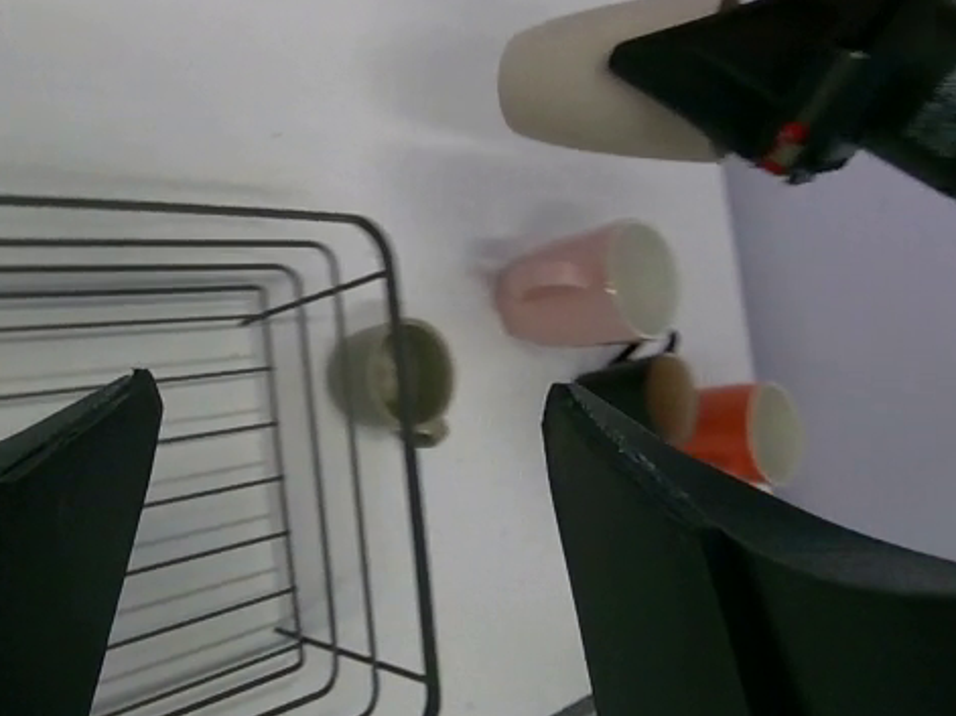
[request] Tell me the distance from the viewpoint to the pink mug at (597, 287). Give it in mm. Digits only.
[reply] 503
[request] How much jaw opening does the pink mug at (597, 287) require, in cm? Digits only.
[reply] 7.3
